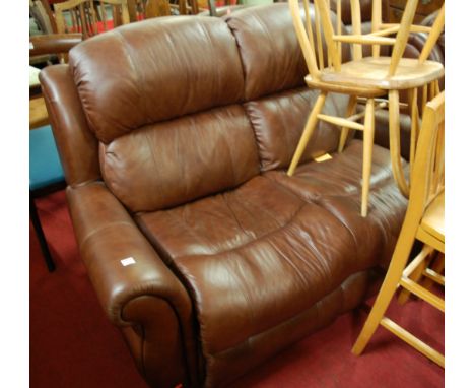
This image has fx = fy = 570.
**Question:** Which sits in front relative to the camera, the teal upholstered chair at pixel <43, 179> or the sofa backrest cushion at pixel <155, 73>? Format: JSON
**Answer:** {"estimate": "sofa backrest cushion"}

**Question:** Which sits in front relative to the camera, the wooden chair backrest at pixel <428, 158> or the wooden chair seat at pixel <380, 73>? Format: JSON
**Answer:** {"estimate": "wooden chair backrest"}

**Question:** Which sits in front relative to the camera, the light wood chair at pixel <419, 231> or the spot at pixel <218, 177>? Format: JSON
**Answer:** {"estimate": "light wood chair at pixel <419, 231>"}

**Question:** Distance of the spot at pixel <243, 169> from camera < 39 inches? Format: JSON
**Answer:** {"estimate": false}

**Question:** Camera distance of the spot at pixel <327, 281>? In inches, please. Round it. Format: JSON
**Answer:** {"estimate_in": 68}

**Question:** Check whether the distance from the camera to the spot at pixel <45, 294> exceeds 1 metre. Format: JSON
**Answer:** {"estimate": true}

